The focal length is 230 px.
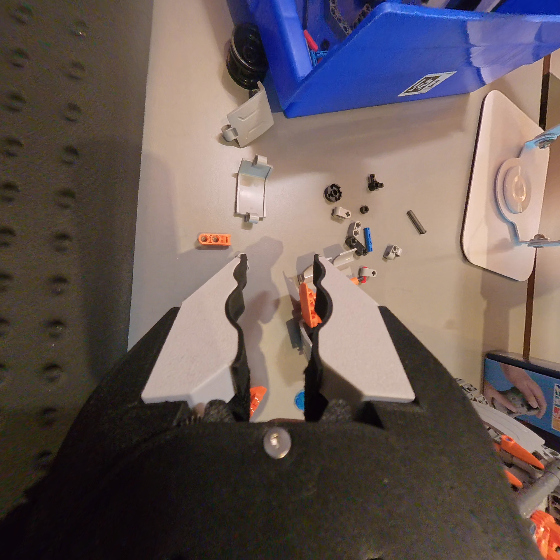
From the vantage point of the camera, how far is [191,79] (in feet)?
0.552

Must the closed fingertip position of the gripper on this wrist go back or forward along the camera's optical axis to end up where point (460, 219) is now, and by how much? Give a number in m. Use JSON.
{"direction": "forward", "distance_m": 0.135}

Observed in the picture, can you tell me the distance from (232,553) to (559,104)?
0.646 metres

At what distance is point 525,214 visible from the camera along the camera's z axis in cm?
33.3

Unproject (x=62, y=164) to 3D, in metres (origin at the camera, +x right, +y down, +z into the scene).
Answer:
(-0.118, -0.062, 0.127)

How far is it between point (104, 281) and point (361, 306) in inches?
5.55

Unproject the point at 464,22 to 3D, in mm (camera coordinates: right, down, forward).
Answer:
(102, -142, 130)

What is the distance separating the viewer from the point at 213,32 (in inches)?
6.80

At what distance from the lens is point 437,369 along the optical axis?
0.069 meters

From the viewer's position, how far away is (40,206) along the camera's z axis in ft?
0.406

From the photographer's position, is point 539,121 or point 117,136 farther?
point 539,121

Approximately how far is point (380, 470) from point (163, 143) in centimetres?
20.2

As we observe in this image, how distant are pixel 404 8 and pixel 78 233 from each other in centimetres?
19.6

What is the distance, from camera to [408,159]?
25.2 centimetres

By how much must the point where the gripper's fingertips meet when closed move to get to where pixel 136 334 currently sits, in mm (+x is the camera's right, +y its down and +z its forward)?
(-98, 52, 7)

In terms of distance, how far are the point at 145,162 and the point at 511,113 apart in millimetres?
455

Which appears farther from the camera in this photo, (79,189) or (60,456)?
(79,189)

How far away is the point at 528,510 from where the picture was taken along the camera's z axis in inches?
5.44

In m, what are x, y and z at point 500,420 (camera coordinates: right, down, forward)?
(0.183, 0.116, 0.195)

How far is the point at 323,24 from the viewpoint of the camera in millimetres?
204

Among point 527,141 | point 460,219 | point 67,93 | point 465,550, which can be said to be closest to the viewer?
point 465,550

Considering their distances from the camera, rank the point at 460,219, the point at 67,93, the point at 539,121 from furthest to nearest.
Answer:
the point at 539,121 > the point at 460,219 > the point at 67,93

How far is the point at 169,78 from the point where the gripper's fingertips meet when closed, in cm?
14.7

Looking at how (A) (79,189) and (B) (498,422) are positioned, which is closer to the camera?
(A) (79,189)

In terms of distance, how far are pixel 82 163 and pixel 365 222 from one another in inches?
8.65

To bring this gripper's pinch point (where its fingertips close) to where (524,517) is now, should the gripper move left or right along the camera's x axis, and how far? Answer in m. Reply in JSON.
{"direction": "right", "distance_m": 0.141}

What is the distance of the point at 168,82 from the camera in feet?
0.534
